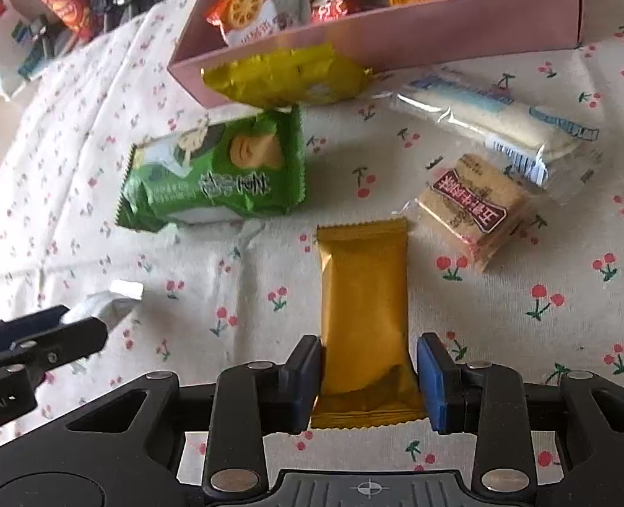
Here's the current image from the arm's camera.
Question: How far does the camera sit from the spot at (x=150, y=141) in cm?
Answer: 24.9 cm

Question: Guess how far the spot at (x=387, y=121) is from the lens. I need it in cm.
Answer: 24.1 cm

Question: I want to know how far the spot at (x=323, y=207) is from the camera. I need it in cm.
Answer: 23.5 cm

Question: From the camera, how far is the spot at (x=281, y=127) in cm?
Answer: 23.0 cm

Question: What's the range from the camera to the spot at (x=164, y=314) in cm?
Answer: 24.9 cm

